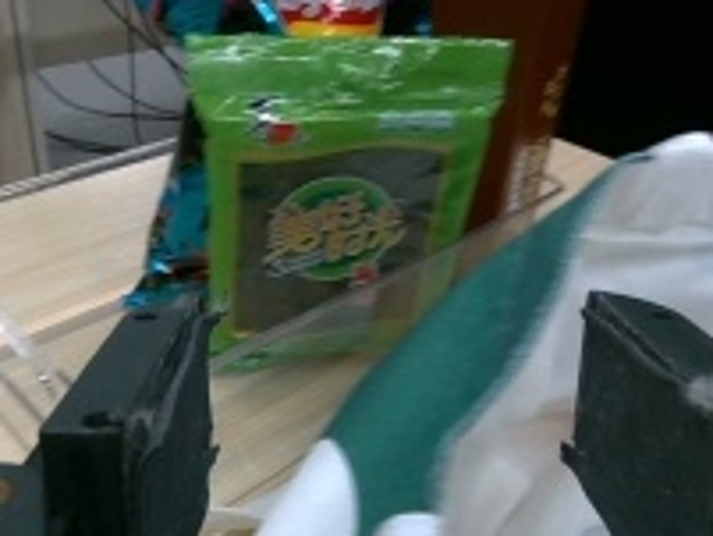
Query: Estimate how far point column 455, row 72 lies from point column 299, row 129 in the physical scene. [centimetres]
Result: Roughly 6.1 centimetres in a straight line.
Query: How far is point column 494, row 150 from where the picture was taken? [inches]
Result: Depth: 13.0 inches.
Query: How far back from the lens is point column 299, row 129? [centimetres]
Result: I'd say 27.5 centimetres.
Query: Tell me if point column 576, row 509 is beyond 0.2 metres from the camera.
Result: yep
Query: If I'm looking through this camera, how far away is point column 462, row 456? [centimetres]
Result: Depth: 14.8 centimetres.
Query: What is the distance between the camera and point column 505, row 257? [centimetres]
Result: It's about 21.1 centimetres away.
